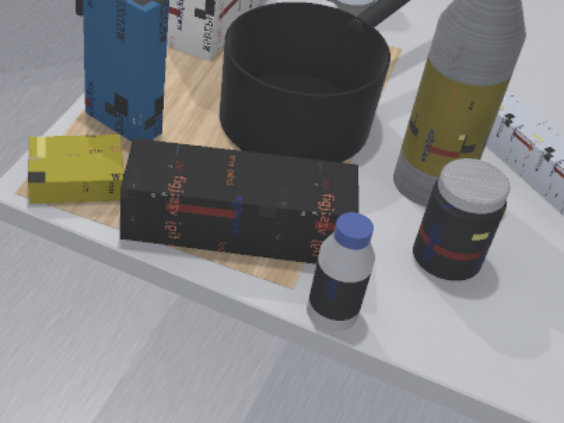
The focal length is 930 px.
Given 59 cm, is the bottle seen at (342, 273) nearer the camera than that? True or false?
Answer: False.
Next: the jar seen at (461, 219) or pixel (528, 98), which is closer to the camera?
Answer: jar seen at (461, 219)
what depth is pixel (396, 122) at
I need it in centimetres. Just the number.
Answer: 105.7
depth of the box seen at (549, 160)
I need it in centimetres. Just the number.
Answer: 97.2
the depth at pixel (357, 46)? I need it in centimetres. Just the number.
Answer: 103.9
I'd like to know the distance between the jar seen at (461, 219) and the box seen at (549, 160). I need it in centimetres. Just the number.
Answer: 18.6
